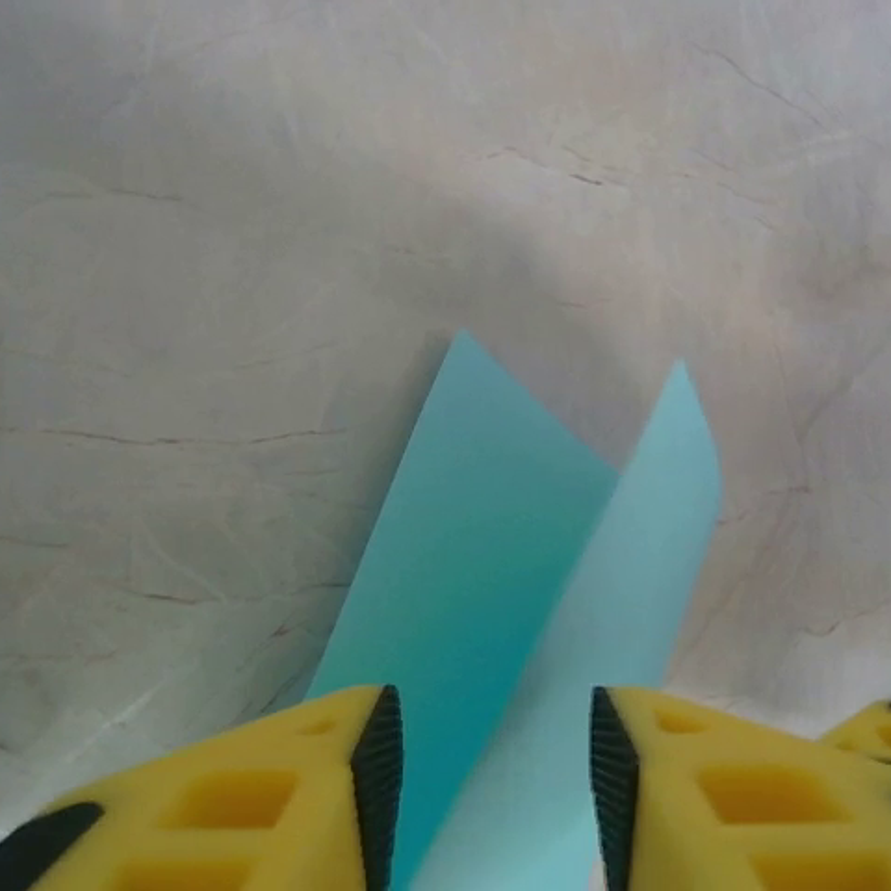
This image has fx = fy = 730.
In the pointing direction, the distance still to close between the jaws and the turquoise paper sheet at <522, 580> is 55 millimeters.
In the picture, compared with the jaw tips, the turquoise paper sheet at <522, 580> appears higher.
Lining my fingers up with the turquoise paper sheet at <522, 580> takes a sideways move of 6 millimeters to the right.
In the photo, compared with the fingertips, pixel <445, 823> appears lower.
